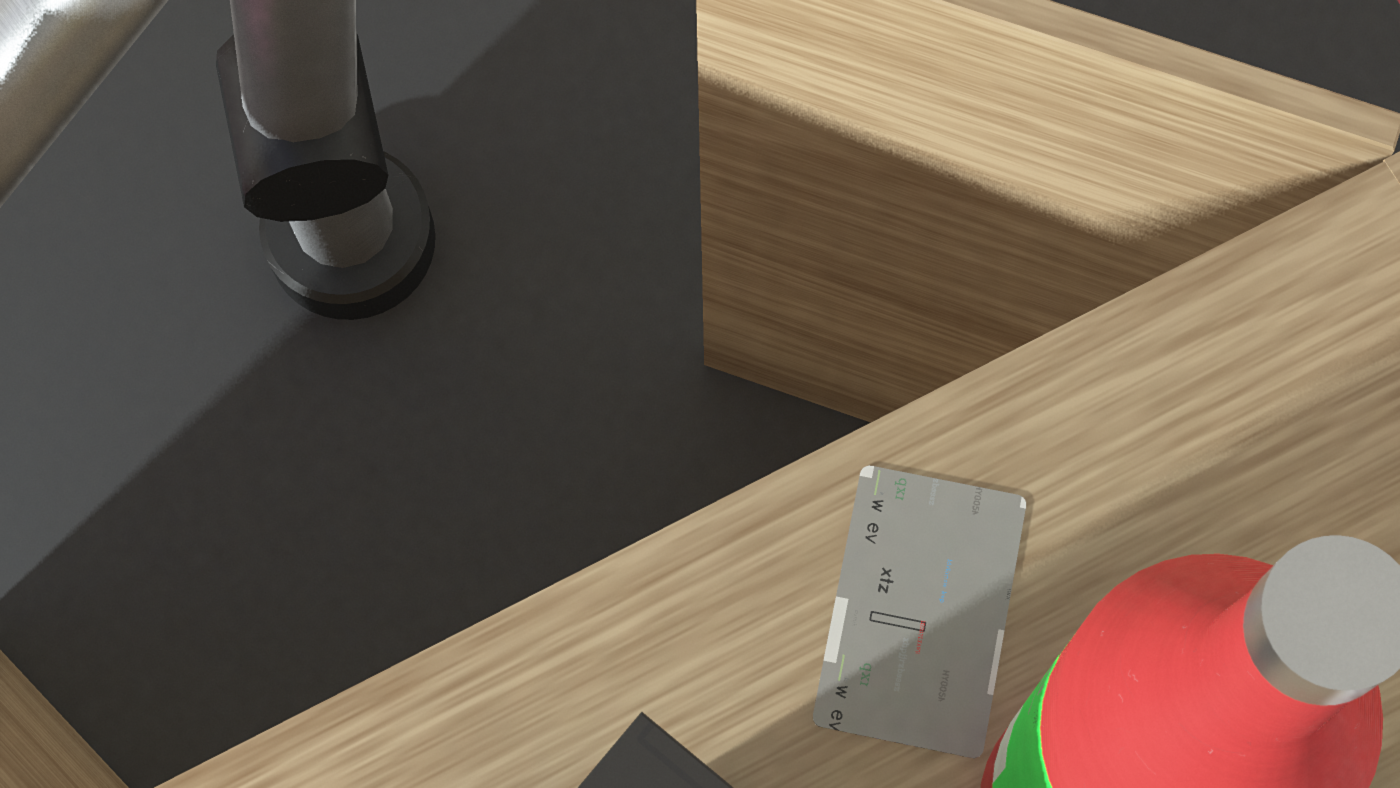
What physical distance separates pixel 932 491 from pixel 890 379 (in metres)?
0.457

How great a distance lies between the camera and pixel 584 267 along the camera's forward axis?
4.414 feet

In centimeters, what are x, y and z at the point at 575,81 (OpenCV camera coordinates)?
(-7.1, -17.7, 137.8)

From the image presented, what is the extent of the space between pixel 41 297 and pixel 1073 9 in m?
0.717

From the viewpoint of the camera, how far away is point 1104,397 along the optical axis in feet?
2.584

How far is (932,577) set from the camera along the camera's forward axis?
770 millimetres

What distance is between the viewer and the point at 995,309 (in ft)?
3.563

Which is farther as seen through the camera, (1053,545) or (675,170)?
(675,170)

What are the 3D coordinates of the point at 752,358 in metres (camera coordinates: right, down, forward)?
(0.028, -0.019, 1.283)

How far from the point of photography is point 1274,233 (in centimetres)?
80.3

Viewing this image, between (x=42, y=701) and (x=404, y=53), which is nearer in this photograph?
(x=42, y=701)

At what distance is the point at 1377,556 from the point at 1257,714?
0.164 ft

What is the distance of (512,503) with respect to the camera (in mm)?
1307

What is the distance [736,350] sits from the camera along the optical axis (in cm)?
128.0

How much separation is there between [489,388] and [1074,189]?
47.6cm

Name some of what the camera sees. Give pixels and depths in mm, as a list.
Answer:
- card [920,612]: 767 mm

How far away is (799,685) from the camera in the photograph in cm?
76.1

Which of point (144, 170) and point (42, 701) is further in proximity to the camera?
point (144, 170)
